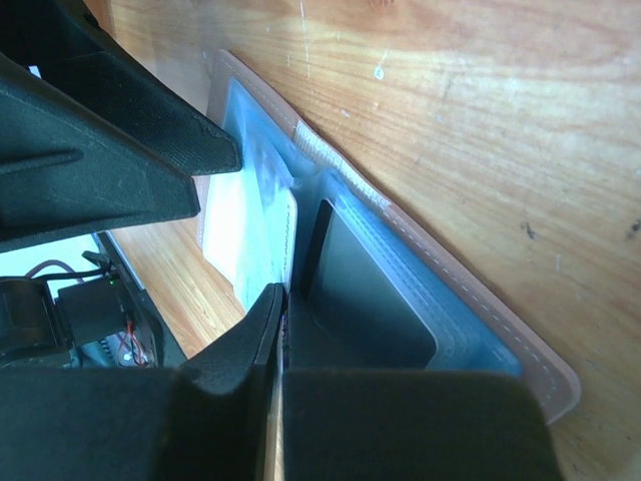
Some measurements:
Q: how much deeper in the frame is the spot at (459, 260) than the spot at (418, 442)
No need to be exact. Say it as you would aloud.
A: three inches
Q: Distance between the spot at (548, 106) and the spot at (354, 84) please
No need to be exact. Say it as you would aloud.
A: two inches
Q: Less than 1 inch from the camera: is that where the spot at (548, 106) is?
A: no
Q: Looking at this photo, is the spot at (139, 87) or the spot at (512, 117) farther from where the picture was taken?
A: the spot at (139, 87)
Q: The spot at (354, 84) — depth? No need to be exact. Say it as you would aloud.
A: five inches
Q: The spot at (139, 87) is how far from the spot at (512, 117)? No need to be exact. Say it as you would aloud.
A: five inches
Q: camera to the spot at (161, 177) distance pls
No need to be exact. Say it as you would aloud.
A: five inches
